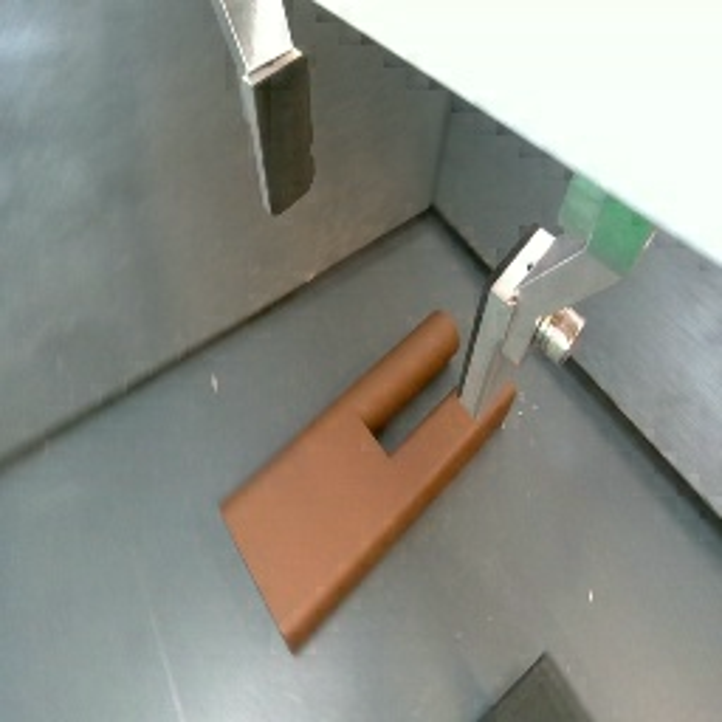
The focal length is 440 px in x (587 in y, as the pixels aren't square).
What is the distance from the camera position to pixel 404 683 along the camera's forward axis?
19.3 cm

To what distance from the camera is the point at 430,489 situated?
0.703 feet

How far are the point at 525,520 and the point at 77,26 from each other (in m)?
0.304

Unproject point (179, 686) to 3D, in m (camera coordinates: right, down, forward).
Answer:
(-0.076, 0.108, 0.192)

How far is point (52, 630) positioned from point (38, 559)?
0.098 feet

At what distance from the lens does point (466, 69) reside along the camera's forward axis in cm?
7.3

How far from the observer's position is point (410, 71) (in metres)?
0.310

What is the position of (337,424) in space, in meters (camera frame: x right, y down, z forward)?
(-0.008, 0.024, 0.226)

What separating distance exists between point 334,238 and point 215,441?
0.415 ft

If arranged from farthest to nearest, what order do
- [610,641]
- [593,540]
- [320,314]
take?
[320,314] > [593,540] > [610,641]

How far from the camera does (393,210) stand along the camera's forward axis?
1.031ft

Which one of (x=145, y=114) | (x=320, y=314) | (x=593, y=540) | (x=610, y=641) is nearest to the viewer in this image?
(x=610, y=641)

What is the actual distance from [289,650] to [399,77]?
0.277 m

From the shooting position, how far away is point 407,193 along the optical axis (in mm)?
318

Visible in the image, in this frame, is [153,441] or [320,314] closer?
[153,441]

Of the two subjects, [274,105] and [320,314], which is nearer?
[274,105]

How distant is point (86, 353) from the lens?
24.4cm

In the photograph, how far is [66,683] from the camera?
0.192m

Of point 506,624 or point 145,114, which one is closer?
point 506,624

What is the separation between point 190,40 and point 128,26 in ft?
0.105

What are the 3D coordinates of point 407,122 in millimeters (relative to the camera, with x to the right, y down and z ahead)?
(39, -128, 313)

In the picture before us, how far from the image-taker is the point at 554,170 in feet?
0.915

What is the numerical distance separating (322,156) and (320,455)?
0.154 metres
